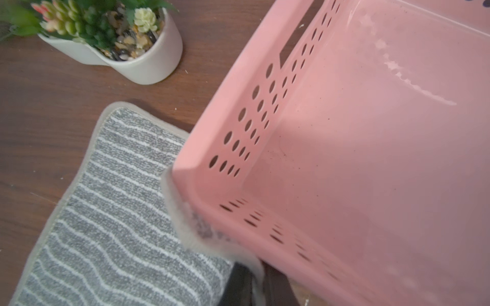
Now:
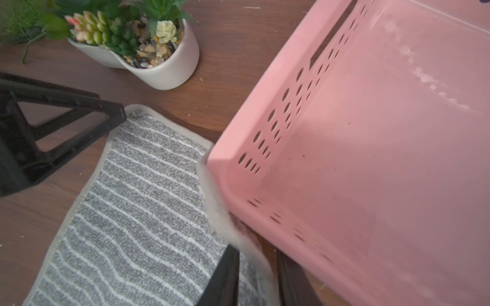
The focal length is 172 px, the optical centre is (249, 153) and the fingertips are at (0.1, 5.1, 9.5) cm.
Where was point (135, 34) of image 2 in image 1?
[112, 25]
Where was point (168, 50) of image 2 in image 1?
[148, 40]
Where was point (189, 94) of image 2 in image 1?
[174, 87]
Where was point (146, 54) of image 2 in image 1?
[126, 46]
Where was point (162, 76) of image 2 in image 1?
[144, 69]
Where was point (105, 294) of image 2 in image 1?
[91, 303]
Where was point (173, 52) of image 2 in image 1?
[154, 42]
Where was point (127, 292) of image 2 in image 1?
[115, 299]
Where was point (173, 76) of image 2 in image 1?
[156, 69]
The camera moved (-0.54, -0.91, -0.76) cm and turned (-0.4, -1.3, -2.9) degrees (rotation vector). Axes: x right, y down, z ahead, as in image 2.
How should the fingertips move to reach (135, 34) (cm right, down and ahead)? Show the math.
Same point in image 1: (112, 25)
Lens distortion: small
Without the rotation = (112, 25) rotated by (0.4, 1.3, 2.9) degrees = (124, 19)
Shift in y = 19 - 34 = -15 px
Pixels from centre = 19 - 153 = -134 px
Depth = (focal length · move down - pixels from centre · move ahead) / shift = (172 · (-0.91) - (-134) · (-0.76)) / (-15) = (-156.52 - 101.84) / (-15) = -258.36 / (-15) = 17.2 cm
Right of the camera ≈ -11.4 cm
Down from the camera ≈ -11.2 cm
From the fingertips = (right, down, depth) - fingertips = (-11.4, -11.2, 17.2) - (0.1, 5.1, 9.5) = (-11.5, -16.3, 7.7) cm
Would closing now pinch that exact spot? no
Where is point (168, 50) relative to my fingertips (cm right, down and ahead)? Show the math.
Same point in image 1: (148, 40)
Lens distortion: small
Without the rotation = (148, 40) rotated by (0.4, 1.3, 2.9) degrees = (159, 35)
Shift in y = 35 - 50 = -15 px
Pixels from centre = 35 - 153 = -118 px
Depth = (focal length · move down - pixels from centre · move ahead) / shift = (172 · (-0.91) - (-118) · (-0.76)) / (-15) = (-156.52 - 89.68) / (-15) = -246.2 / (-15) = 16.4 cm
Right of the camera ≈ -7.8 cm
Down from the camera ≈ -9.2 cm
From the fingertips = (right, down, depth) - fingertips = (-7.8, -9.2, 16.4) - (0.1, 5.1, 9.5) = (-7.9, -14.3, 6.9) cm
Would closing now pinch that exact spot? no
